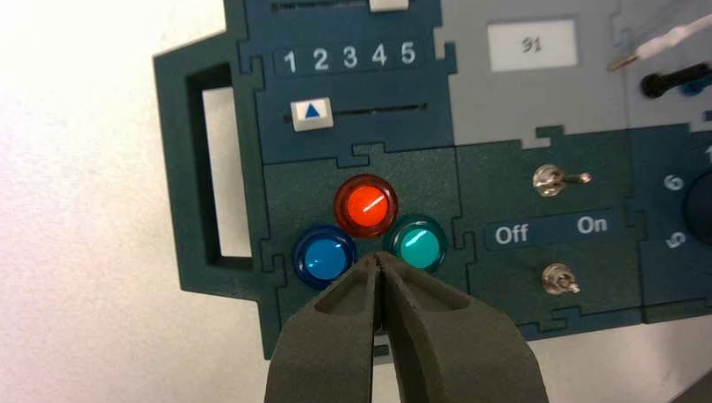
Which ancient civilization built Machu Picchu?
The Inca
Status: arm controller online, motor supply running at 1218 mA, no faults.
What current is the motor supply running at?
1218 mA
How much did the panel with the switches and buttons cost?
The photo can't show that.
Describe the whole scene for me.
A panel made of interlocking dark green, blue and grey pieces lies on a pale surface, with a handle on its left side. It carries red, blue and green round buttons, sliders, two metal toggle switches and a small display. Dark gripper fingers reach in from the bottom of the view.
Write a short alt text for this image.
A gripper hovers over a dark panel fitted with round push buttons, sliders and toggle switches.
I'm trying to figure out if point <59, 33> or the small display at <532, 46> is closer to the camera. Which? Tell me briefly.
The small display at <532, 46>, by the look of it.
